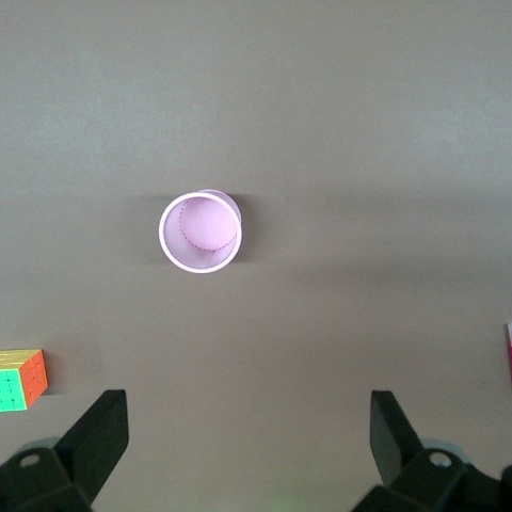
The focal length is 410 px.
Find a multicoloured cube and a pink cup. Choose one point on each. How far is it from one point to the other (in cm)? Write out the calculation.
Multicoloured cube: pixel (10, 381), depth ~ 52.4 cm
Pink cup: pixel (200, 228), depth ~ 54.4 cm
Offset across the image ~ 31.0 cm
Depth offset = 54.4 - 52.4 = 2.0 cm
Straight-line distance = sqrt(offset across the image**2 + depth offset**2) = sqrt(31.0**2 + 2.0**2) = 31.1 cm
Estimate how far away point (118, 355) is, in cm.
58.8
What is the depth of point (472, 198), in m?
0.557
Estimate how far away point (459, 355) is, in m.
0.614
